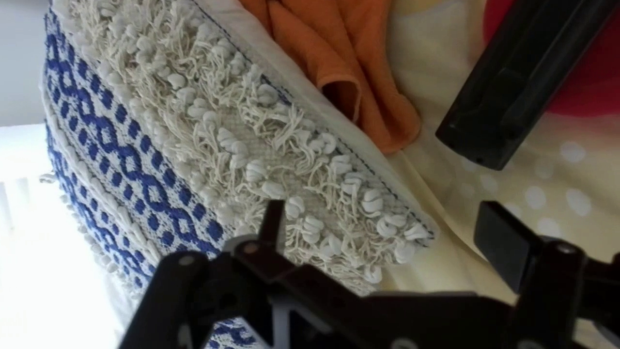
Work out how far the spot at pixel [353, 185] is from the camera's viewpoint.
A) 48.7 centimetres
B) 101.9 centimetres
C) 23.3 centimetres
Answer:
C
What is the depth value of the spot at pixel [203, 71]?
A) 17.5 centimetres
B) 27.3 centimetres
Answer:
B
Order the spot at pixel [260, 133] and the spot at pixel [114, 39] by distance to the camera: which is closest?
A) the spot at pixel [114, 39]
B) the spot at pixel [260, 133]
Answer:
B
depth of the spot at pixel [598, 14]
A) 11.2 centimetres
B) 18.4 centimetres
Answer:
B
